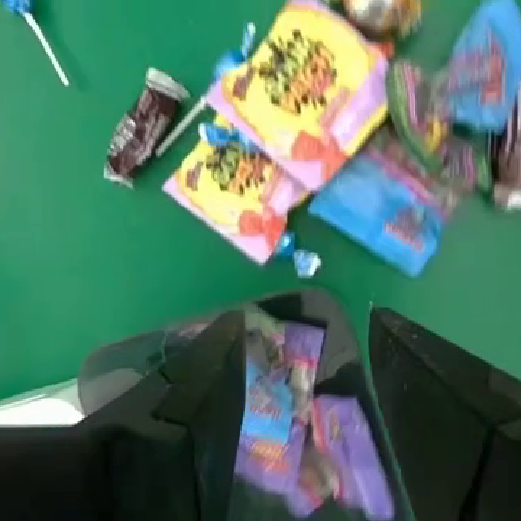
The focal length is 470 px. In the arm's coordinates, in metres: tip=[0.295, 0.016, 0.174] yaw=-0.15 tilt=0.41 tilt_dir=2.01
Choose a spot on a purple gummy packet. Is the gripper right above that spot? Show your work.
Purple gummy packet: pixel (343, 440)
Spot straight below the gripper: (348, 285)
Gap right in the image ≈ 0.000 m
Gap up in the image ≈ -0.085 m
Image right, in the arm's axes = (cos(yaw), sin(yaw)) = (cos(-0.15), sin(-0.15)) = (0.989, -0.149)
Image up, in the arm's axes = (-sin(yaw), cos(yaw)) = (0.149, 0.989)
Move = gap right · image right + gap up · image up = 0.000 · (0.989, -0.149) + (-0.085) · (0.149, 0.989) = (-0.013, -0.084) m
Goal = tip + move = (0.295, 0.016) + (-0.013, -0.084) = (0.282, -0.068) m
Distance to move = √((-0.013)² + (-0.084)²) = 0.085 m
Lined up (within 0.02 m)? 0.085 ≥ 0.02, so no
